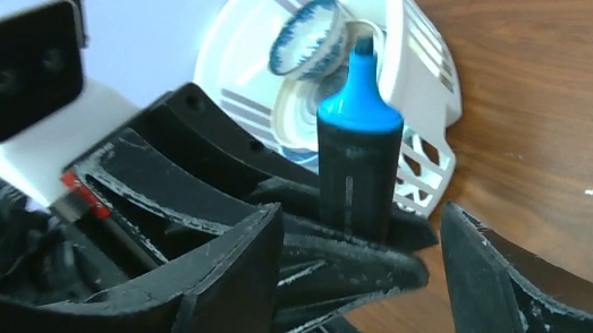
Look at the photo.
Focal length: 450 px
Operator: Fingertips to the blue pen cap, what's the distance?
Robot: roughly 39 mm
